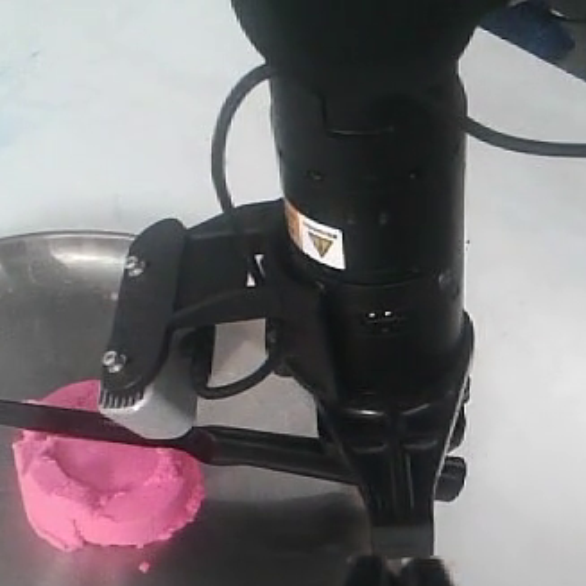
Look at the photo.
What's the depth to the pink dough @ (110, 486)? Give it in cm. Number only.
34.7
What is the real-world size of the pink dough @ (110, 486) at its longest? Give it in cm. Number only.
7.0
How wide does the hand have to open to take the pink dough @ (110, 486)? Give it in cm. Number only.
4.0
